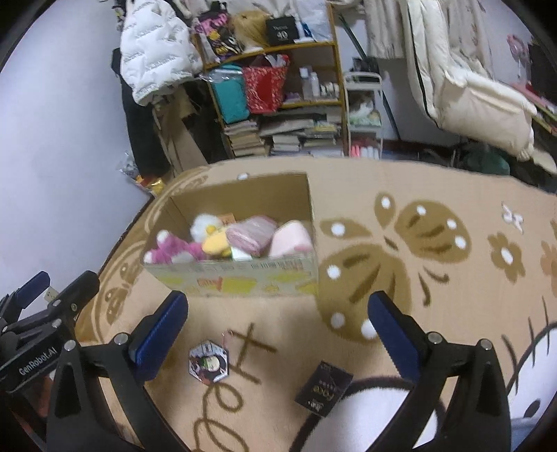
Tell me the distance between the point at (376, 339) and the small dark card at (324, 388). Answer in centimetres. -> Approx. 9.5cm
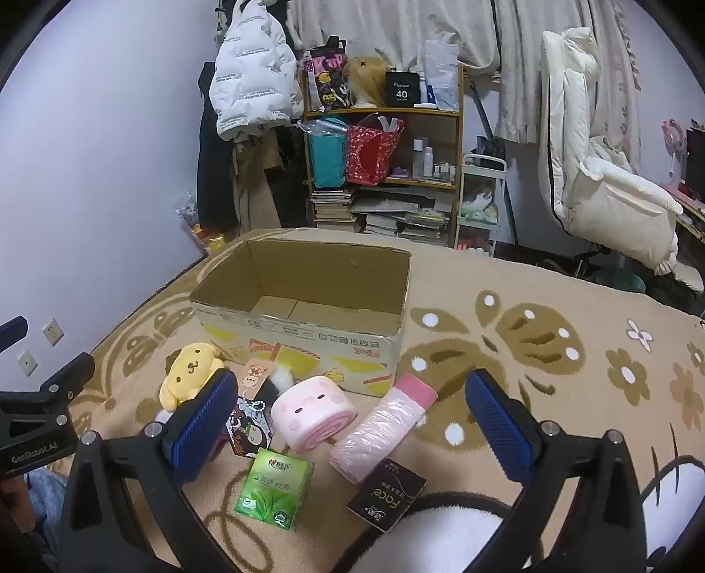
Tell me the distance between the pink wrapped roll at (384, 426) and the cluttered shelf at (384, 168). Answer in centimetres. -> Approx. 103.0cm
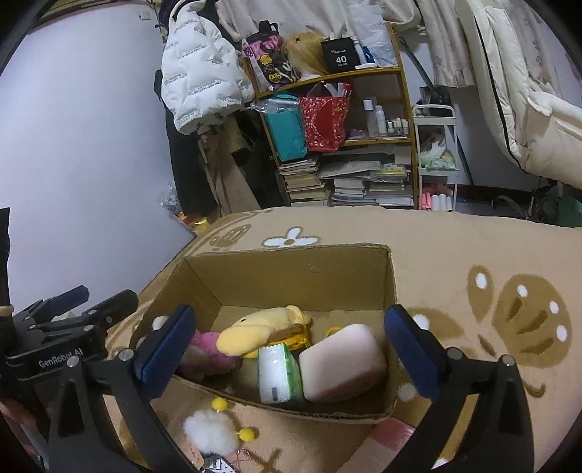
Tell me the distance between the green-and-white tissue pack at (278, 374) and the point at (236, 73). Answer in centimetres. -> Approx. 102.0cm
